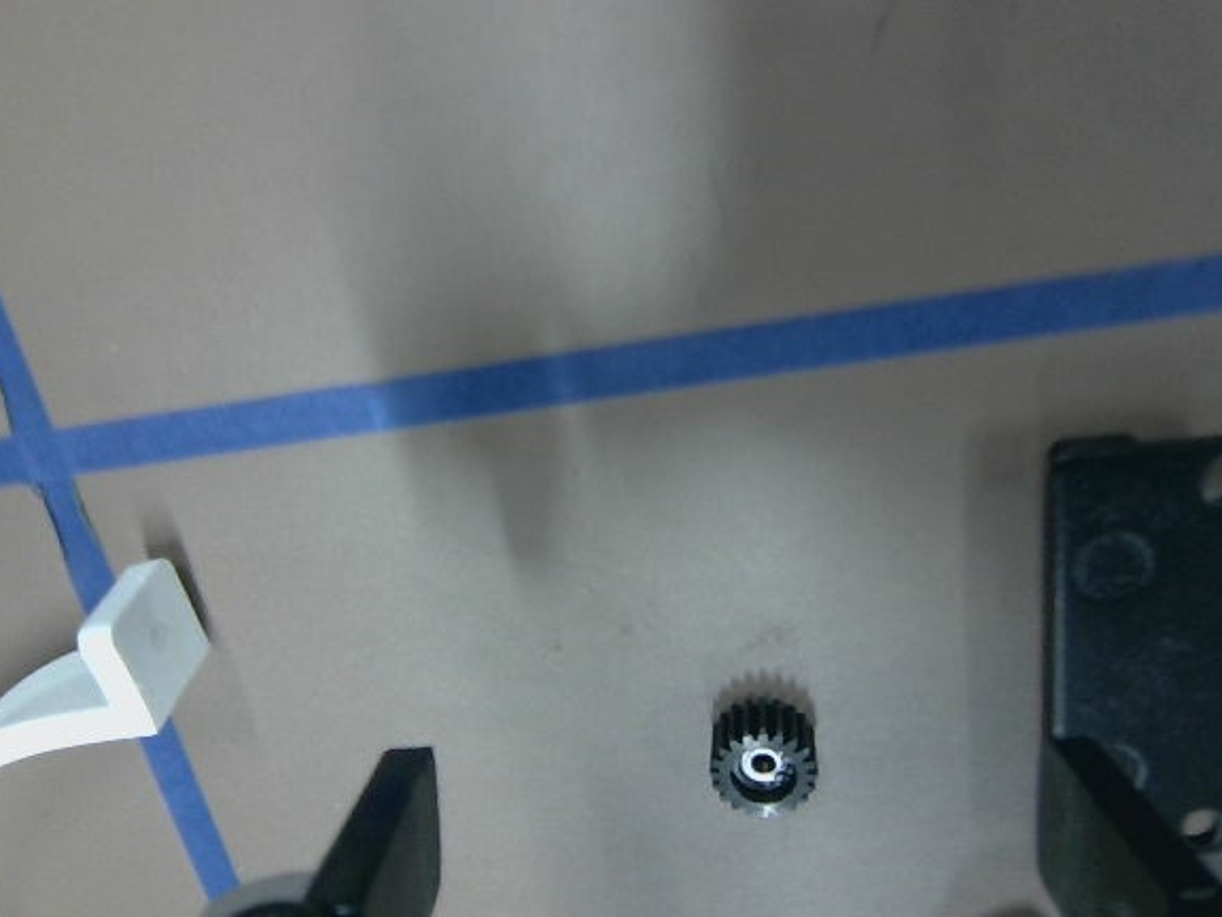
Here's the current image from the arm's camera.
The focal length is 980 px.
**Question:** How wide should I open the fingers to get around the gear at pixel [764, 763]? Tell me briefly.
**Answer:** roughly 2 cm

